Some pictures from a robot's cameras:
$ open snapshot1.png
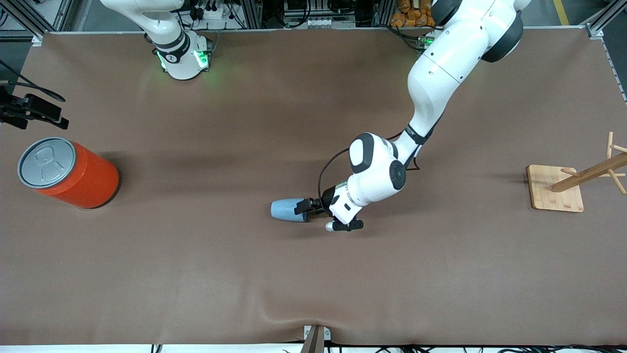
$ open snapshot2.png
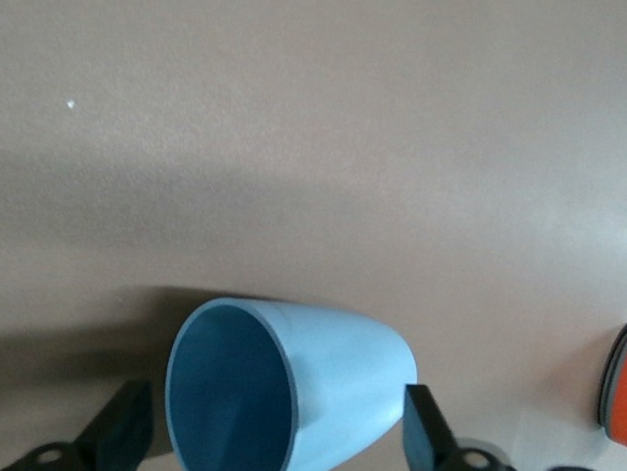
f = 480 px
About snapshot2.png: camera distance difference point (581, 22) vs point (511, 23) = 76 mm
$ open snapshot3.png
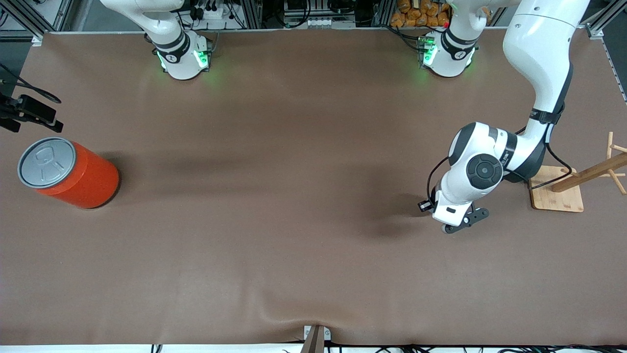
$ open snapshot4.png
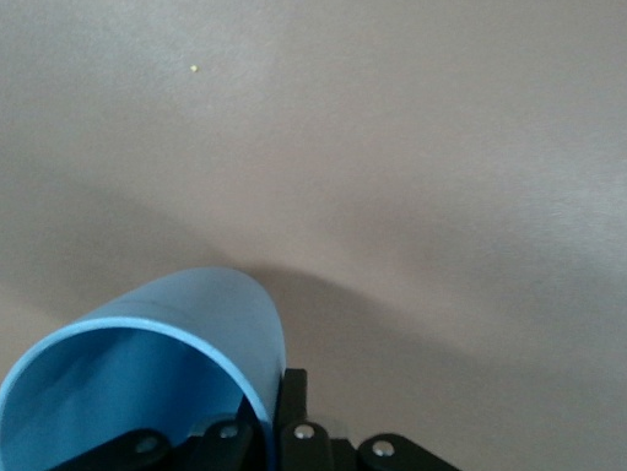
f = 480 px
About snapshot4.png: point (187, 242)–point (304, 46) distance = 113 mm
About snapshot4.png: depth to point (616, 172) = 227 mm
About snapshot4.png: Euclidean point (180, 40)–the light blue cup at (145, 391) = 162 mm
